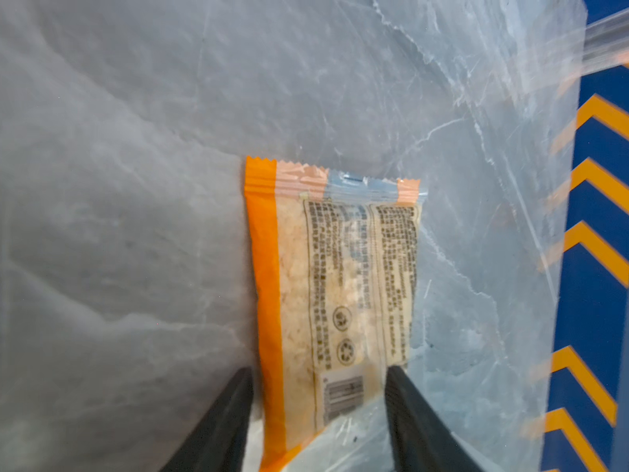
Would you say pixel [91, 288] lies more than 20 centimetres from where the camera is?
Nope
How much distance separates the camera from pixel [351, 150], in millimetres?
Approx. 120 millimetres
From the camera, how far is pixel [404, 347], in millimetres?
Approx. 108 millimetres
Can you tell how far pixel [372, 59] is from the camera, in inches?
Approx. 4.8 inches
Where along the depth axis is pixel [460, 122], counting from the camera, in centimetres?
Approx. 16.8 centimetres
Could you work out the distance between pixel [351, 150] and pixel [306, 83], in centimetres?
Approx. 3.2 centimetres
